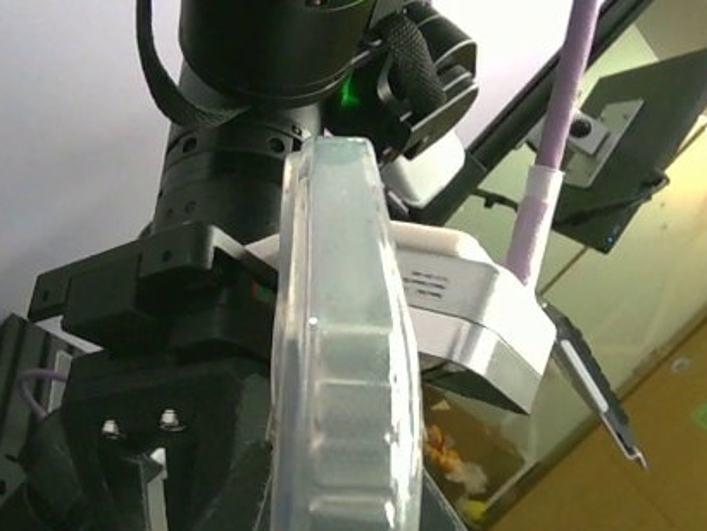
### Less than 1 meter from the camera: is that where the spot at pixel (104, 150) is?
yep

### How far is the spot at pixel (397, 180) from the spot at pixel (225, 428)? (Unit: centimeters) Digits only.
28.1

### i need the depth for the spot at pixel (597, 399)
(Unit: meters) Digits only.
0.687

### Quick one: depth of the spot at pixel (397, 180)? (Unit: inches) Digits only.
16.4

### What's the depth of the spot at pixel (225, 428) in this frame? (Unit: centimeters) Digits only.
15.8

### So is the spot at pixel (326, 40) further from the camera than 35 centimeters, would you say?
nope

